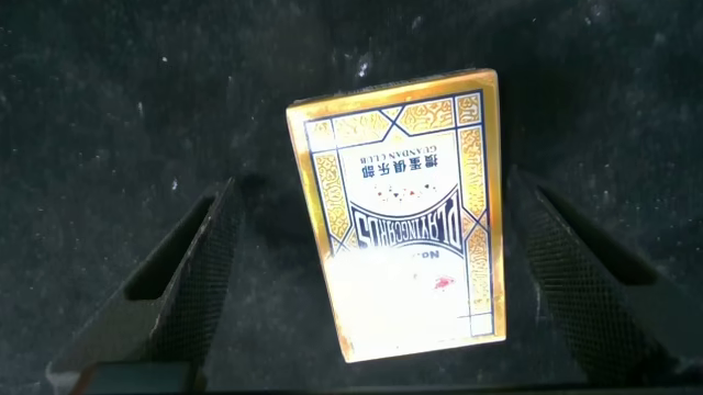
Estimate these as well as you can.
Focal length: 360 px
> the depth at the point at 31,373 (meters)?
About 0.158 m.
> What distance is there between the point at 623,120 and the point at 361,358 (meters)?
About 0.126 m.
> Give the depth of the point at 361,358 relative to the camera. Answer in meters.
About 0.134 m.
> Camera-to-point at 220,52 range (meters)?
About 0.115 m.
